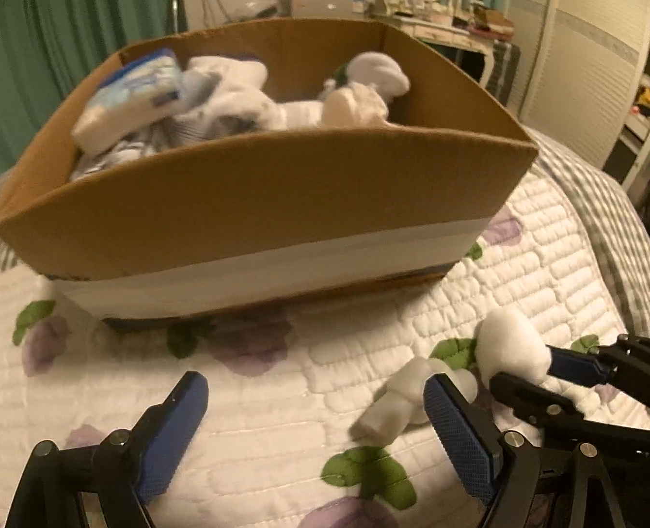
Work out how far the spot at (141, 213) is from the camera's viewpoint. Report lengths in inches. 3.2 inches
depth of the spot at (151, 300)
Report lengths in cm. 12.4 centimeters
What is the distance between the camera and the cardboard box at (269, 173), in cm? 8.5 centimeters
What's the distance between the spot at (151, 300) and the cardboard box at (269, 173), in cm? 8.8 centimeters
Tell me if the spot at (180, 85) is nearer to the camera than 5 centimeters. no
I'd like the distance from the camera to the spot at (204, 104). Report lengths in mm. 127 millimeters
